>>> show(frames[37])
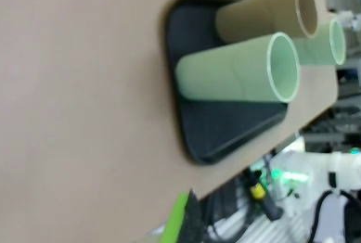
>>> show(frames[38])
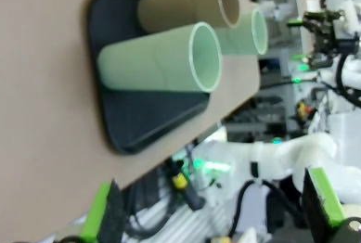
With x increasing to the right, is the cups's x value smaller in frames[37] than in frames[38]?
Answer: No
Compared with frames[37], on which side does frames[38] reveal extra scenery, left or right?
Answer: Right
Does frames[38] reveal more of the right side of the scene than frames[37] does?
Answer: Yes
